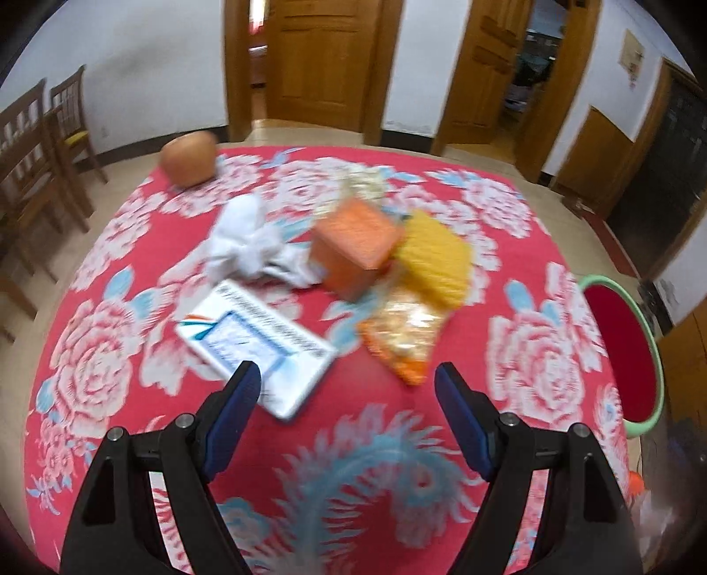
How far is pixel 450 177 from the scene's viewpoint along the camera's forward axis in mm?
326

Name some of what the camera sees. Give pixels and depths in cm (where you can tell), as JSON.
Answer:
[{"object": "orange carton", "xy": [356, 248], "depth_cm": 15.6}, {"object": "yellow foam net", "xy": [435, 261]}, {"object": "orange snack bag", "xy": [404, 330], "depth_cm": 16.1}, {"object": "round brown fruit", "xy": [188, 157], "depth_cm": 22.2}, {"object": "red floral tablecloth", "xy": [522, 354], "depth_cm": 17.8}, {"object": "white flat box", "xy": [254, 339], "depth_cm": 14.4}]

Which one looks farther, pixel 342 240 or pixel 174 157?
pixel 174 157

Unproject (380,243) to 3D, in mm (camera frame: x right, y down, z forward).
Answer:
(18, -30, 162)

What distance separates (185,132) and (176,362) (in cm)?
192.4

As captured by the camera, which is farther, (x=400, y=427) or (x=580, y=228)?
(x=580, y=228)

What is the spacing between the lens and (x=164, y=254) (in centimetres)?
19.7

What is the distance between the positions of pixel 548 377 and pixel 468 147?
7.379 ft

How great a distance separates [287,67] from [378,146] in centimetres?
90.8

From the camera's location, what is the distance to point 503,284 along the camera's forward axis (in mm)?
219

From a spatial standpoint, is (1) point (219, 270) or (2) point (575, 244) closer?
(1) point (219, 270)

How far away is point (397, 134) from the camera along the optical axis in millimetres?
1499

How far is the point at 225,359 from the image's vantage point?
0.440 feet

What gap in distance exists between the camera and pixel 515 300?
21.0cm

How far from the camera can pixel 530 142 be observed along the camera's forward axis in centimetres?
157.9

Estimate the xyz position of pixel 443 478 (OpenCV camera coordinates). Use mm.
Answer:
(54, 107, 124)

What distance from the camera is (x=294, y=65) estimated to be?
4.467 feet

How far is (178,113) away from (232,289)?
6.207ft
